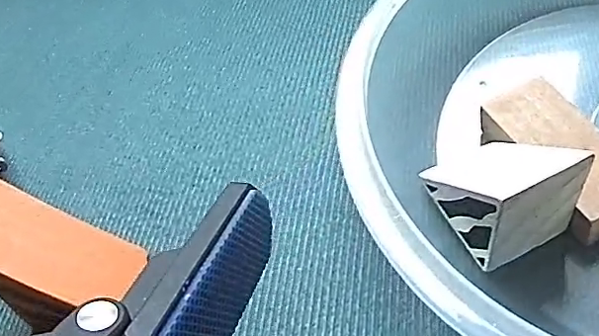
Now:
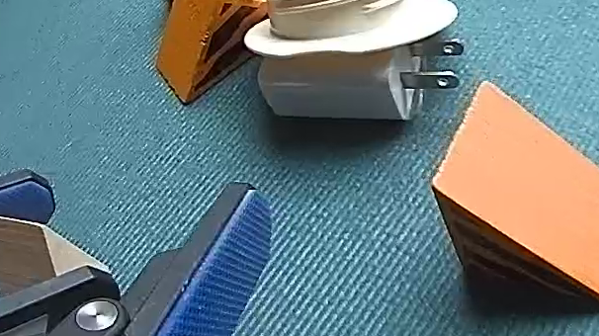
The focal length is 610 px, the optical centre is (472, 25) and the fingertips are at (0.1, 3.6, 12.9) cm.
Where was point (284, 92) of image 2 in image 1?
out of view
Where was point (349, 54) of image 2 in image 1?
out of view
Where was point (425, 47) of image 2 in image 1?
out of view
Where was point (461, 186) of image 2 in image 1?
out of view
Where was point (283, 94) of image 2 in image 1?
out of view
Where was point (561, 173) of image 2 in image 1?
[65, 236]
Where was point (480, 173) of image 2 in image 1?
out of view
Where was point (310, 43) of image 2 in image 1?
out of view
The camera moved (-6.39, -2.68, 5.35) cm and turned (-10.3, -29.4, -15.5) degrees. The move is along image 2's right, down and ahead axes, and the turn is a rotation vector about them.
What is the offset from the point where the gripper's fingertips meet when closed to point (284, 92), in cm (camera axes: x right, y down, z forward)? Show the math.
Match in image 1: out of view, so can't triangulate
Depth ≈ 17.2 cm
Right of the camera ≈ -5.5 cm
Down from the camera ≈ 2.0 cm
From the fingertips = (right, down, depth) - fingertips = (-5.5, 2.0, 17.2) - (0.1, 3.6, 12.9) = (-5.6, -1.6, 4.3) cm
Would closing now pinch that exact spot? no
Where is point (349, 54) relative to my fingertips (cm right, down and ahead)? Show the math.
Match in image 1: out of view, so can't triangulate
Depth ≈ 15.9 cm
Right of the camera = (x - centre x) × depth / focal length = (349 - 472) × 15.9 / 610 = -3.2 cm
Down from the camera = (y - centre y) × depth / focal length = (54 - 25) × 15.9 / 610 = 0.8 cm
From the fingertips = (right, down, depth) - fingertips = (-3.2, 0.8, 15.9) - (0.1, 3.6, 12.9) = (-3.3, -2.8, 3.0) cm
Would closing now pinch that exact spot? no
